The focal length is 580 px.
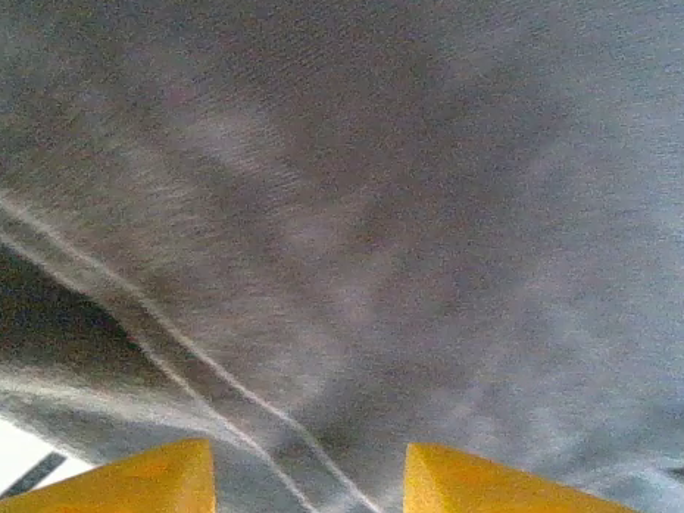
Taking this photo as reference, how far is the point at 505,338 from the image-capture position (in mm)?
147

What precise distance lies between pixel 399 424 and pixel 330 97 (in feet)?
0.269

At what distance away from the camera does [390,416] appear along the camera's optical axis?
141 millimetres

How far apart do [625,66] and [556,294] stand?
0.055 metres

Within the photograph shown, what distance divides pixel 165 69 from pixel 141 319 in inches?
1.74

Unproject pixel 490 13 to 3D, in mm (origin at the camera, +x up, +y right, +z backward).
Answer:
(45, 28, -110)

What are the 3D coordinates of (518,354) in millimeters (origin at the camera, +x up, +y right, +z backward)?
(-25, 45, -153)

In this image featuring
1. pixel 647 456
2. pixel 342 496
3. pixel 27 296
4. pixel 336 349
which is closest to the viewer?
pixel 27 296

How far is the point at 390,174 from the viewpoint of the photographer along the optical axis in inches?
4.50

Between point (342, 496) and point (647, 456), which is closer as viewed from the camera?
point (342, 496)

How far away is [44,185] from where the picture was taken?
8.8 centimetres

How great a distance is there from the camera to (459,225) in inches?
4.98

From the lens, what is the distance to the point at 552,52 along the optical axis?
12.0 cm

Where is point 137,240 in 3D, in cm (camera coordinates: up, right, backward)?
(0.3, -3.5, -9.8)

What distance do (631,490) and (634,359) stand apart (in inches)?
2.58

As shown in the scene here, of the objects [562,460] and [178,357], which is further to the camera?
[562,460]

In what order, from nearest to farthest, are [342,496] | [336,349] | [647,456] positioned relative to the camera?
[336,349] < [342,496] < [647,456]

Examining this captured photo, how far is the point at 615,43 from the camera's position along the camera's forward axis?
0.126 m

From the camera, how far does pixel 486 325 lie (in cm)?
14.2

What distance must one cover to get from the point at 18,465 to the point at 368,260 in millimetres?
78

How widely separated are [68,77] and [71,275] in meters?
0.033

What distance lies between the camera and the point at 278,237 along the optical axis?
0.359 ft

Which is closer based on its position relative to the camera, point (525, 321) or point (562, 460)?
point (525, 321)
